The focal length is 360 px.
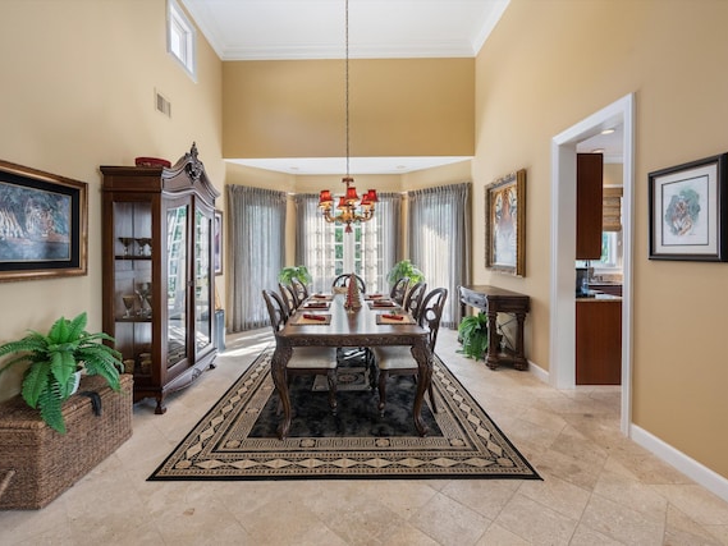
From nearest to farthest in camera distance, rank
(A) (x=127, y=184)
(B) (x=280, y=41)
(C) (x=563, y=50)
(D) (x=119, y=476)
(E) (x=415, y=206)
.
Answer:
(D) (x=119, y=476), (A) (x=127, y=184), (C) (x=563, y=50), (B) (x=280, y=41), (E) (x=415, y=206)

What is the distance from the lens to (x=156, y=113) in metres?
3.62

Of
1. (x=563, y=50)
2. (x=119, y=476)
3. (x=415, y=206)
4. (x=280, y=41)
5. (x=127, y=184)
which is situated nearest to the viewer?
(x=119, y=476)

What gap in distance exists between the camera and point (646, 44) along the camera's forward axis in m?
2.44

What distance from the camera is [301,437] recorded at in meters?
2.49

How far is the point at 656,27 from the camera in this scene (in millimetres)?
2358

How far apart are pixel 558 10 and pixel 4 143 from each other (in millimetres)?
4382

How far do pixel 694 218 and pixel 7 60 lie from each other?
12.9 feet

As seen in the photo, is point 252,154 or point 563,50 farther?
point 252,154

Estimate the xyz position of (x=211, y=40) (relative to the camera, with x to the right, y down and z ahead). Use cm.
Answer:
(-214, -326, 500)

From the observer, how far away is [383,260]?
6710 mm

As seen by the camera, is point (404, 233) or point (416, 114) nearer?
point (416, 114)

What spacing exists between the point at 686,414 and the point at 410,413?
1.67m

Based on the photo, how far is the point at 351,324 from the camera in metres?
2.83

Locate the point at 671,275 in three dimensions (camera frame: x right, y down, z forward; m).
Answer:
(1.83, 0.02, 2.27)

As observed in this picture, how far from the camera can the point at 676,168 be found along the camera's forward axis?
86.3 inches

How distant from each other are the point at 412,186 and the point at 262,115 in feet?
9.20

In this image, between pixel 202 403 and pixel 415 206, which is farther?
pixel 415 206

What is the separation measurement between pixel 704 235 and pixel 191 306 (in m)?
3.73

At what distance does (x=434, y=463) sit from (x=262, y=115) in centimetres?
526

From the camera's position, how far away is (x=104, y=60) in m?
2.78

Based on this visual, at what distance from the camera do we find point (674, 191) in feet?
7.31

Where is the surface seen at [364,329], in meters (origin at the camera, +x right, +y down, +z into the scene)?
(-0.01, 0.41, 2.63)
